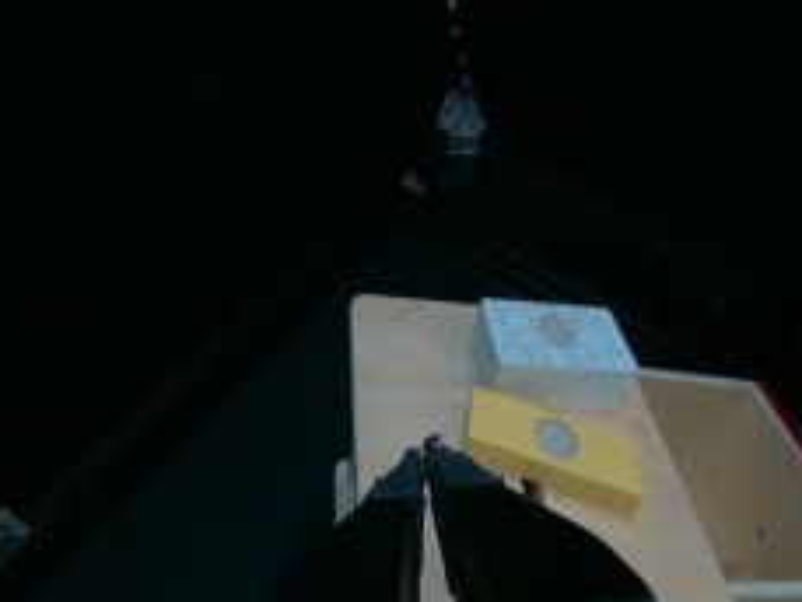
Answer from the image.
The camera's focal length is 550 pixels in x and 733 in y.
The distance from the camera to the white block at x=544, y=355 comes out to 24.3 centimetres.
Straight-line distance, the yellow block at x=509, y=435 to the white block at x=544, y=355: 3.6 centimetres.
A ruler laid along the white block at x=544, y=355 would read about 7.5 centimetres.
